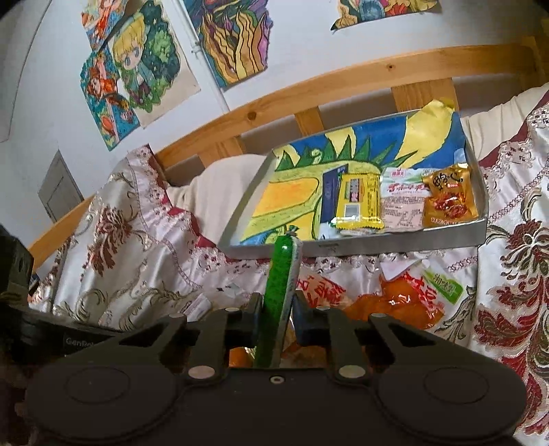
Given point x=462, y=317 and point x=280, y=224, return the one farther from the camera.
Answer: Point x=280, y=224.
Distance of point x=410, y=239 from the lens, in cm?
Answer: About 21.7 cm.
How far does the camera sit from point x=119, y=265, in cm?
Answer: About 40.3 cm.
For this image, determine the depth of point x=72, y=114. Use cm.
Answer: About 73.5 cm.
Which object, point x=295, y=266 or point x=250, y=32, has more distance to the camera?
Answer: Point x=250, y=32.
